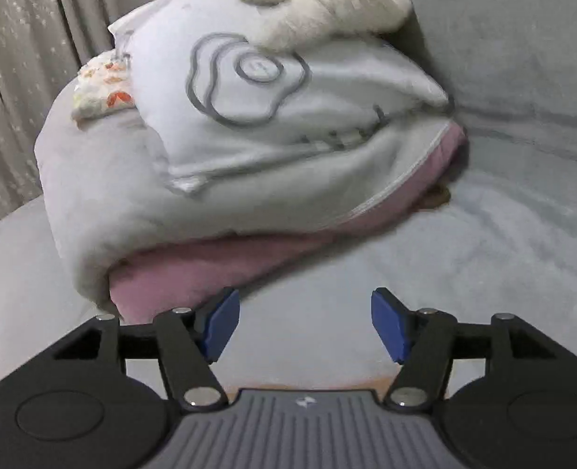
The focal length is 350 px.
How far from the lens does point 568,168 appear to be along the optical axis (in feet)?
1.055

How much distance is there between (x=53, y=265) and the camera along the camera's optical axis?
0.641m

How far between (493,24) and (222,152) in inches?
14.80

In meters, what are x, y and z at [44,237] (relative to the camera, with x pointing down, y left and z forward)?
(0.019, 0.681, 0.806)

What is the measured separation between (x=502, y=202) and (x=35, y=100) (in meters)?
2.390

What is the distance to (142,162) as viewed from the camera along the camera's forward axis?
1.142 feet

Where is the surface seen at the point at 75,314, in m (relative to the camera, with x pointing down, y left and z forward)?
(0.131, 0.339, 0.473)

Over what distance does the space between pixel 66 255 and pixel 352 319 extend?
321mm

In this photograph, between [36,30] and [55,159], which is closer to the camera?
[55,159]

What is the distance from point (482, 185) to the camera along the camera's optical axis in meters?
0.405

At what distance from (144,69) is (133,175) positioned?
0.468ft

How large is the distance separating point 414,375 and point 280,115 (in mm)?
309

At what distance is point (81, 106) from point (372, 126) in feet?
1.286

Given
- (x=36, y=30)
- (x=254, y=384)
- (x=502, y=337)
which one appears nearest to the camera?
(x=502, y=337)

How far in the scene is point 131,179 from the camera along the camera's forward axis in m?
0.335

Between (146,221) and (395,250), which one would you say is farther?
(395,250)

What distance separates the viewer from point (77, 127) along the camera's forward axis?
0.418m

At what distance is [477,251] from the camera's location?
331mm

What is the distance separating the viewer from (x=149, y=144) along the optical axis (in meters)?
0.330

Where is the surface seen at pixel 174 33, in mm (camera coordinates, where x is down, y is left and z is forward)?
(-257, 153, 383)

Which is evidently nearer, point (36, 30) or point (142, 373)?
point (142, 373)

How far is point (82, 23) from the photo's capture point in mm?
1615

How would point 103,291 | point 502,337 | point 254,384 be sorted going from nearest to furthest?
point 502,337
point 254,384
point 103,291
